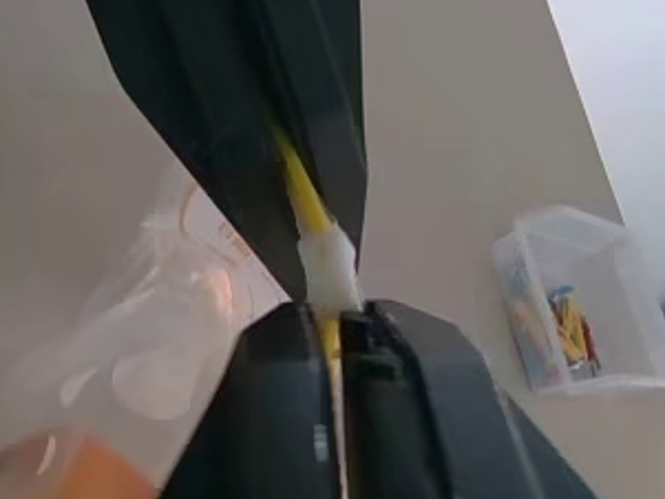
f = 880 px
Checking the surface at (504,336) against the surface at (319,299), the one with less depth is the surface at (319,299).
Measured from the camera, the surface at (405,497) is 2.6 inches away.
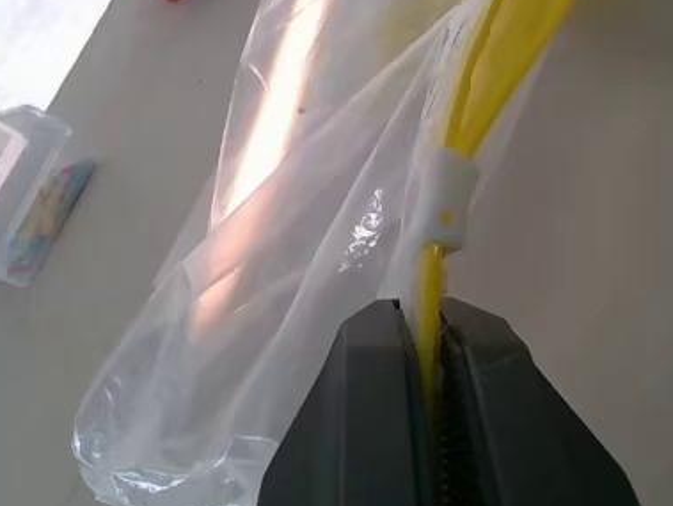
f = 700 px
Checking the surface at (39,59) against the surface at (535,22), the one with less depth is the surface at (535,22).
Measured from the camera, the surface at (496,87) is 3.9 inches away.
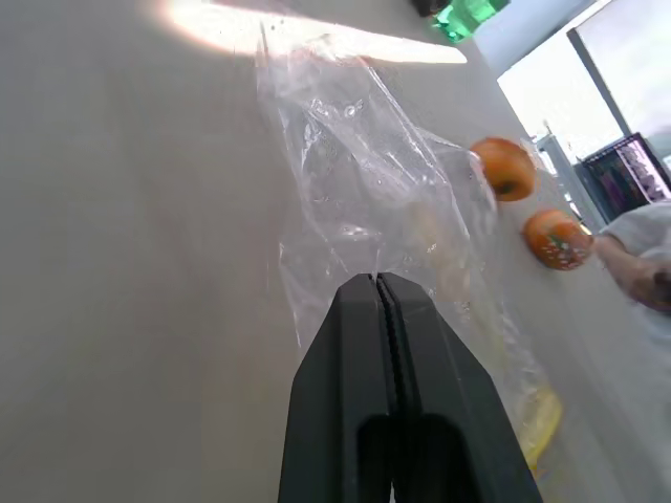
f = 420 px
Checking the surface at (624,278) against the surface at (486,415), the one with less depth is the surface at (486,415).
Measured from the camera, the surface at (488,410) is 2.4 inches away.
